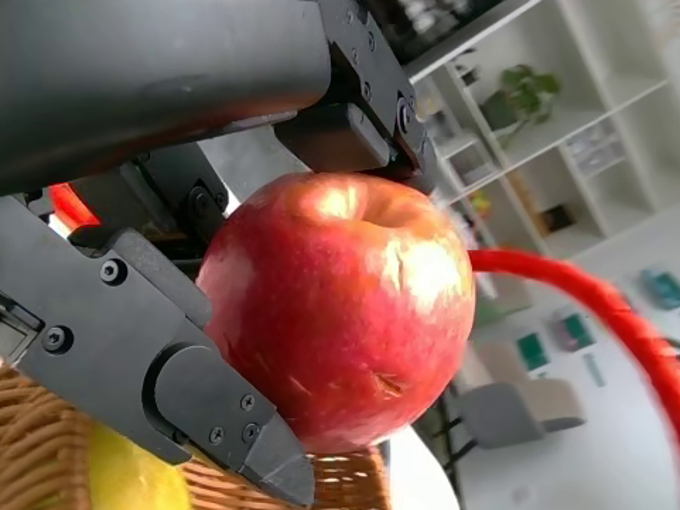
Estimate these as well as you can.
Prompt: Does the surface at (x=482, y=150) appear deeper in the image than the apple at (x=342, y=308)?
Response: yes

Prompt: So how far away from us is the surface at (x=505, y=466) in this picture? No need to be exact. Write numbers in words.
Response: two hundred eighty-five centimetres

Prompt: depth of the surface at (x=64, y=67)
No need to be exact. Write numbers in words.
Response: six centimetres

Prompt: Compared with the surface at (x=556, y=37), is the surface at (x=470, y=389) closer to the camera?
Response: yes

